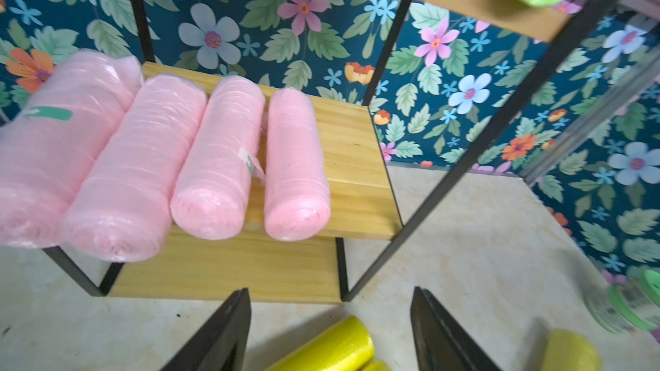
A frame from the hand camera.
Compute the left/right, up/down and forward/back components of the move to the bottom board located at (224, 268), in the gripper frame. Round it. 15 centimeters left; 17 centimeters down; 17 centimeters forward
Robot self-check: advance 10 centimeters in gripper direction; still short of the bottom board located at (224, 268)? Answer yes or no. yes
